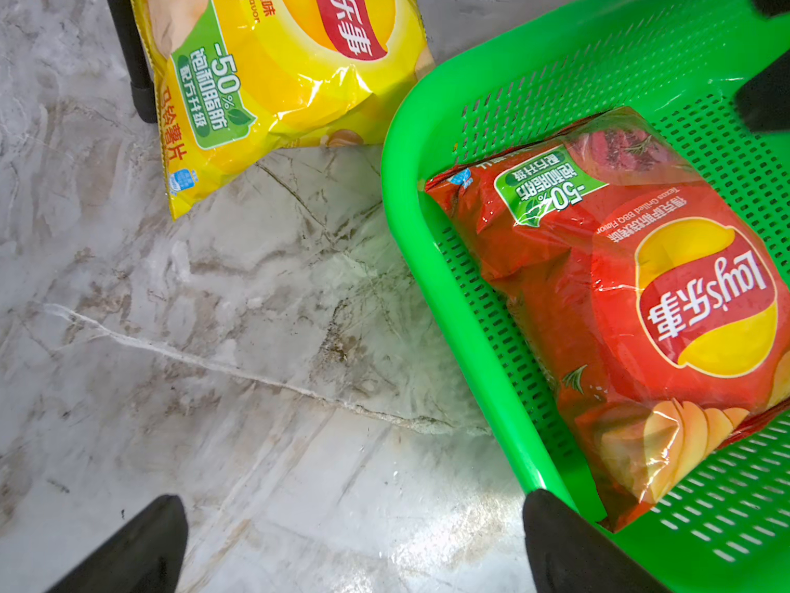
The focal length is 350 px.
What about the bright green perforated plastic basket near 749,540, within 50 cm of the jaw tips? yes
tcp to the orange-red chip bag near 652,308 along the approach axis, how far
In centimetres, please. 8.9 cm
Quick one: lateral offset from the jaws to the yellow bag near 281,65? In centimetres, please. 3.9 cm left
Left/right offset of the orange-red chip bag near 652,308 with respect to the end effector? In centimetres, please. 14.5 cm right
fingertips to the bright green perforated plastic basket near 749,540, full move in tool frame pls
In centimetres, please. 17.7 cm right; 6.7 cm down; 3.3 cm forward
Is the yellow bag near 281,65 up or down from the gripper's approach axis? up
